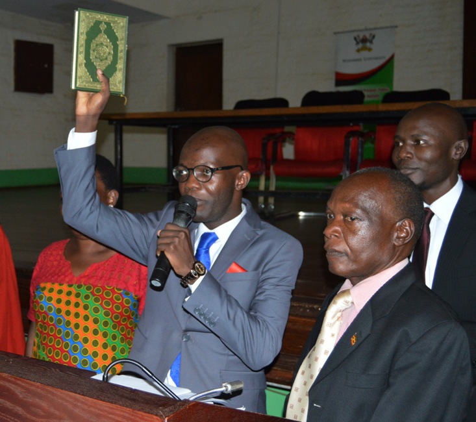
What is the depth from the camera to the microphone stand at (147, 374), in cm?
96.4
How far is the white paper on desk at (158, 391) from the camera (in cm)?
114.9
